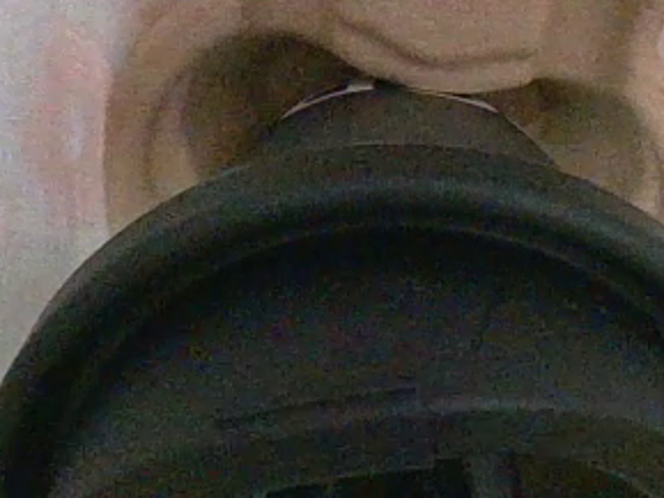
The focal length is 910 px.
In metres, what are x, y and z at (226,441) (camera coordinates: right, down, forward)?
(-0.008, 0.015, 0.069)

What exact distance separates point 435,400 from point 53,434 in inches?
1.71

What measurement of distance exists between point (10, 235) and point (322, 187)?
0.481 ft

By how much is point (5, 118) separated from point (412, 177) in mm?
141

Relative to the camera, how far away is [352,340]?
0.075 metres

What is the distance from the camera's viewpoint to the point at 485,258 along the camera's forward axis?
0.274ft

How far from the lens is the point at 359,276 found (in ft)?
0.269

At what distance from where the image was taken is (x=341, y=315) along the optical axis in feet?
0.256

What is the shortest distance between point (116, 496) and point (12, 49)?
0.142 meters

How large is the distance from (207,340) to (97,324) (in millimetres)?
12

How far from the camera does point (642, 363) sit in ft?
0.255

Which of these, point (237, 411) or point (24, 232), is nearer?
point (237, 411)

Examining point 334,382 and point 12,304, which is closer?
point 334,382

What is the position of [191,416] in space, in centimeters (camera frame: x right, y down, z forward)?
(-1.1, 1.4, 7.3)

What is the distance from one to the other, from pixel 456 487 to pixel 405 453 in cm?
1.1

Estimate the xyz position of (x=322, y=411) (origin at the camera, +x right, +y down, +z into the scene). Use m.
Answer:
(-0.001, 0.013, 0.069)

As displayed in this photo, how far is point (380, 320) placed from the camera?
0.252 feet

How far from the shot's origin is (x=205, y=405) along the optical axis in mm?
74

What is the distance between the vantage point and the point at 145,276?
0.275ft

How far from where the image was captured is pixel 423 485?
0.078m
